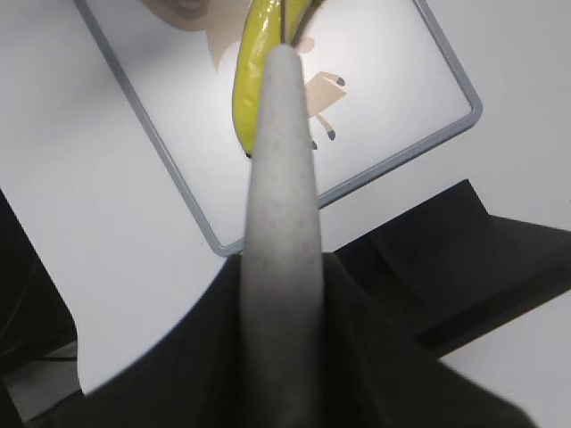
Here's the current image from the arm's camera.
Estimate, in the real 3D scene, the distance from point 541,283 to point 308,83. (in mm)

195 mm

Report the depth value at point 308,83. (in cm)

31.5 cm

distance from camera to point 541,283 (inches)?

7.9 in

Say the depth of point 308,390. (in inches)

3.3 in

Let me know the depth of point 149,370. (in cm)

6.9 cm

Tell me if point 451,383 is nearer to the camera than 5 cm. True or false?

false

